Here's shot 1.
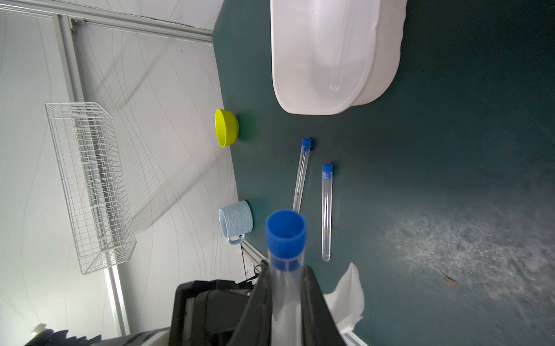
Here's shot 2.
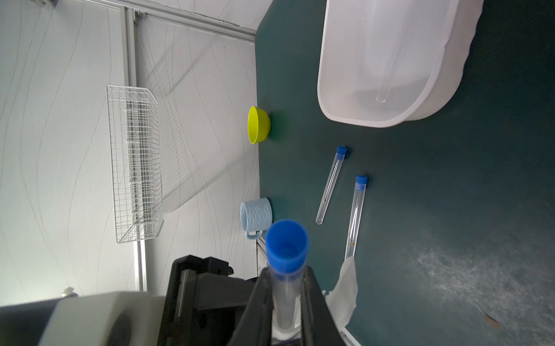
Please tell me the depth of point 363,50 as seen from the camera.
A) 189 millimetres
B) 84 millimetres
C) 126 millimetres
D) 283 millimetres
D

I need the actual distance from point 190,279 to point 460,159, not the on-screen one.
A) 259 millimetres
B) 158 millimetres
A

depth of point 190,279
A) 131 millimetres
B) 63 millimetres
A

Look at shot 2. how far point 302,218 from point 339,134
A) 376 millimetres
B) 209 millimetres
B

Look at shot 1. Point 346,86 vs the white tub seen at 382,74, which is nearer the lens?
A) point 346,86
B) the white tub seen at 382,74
B

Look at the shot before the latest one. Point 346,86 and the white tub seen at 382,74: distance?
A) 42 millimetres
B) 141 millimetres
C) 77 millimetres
C

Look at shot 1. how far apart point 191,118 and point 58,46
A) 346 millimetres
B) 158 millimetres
A

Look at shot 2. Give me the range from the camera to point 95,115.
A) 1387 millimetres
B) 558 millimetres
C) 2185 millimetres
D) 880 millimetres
B

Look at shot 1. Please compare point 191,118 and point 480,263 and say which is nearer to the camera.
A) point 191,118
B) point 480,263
B

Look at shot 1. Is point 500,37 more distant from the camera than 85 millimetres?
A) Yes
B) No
A

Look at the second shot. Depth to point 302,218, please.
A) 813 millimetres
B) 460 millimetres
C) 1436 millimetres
B

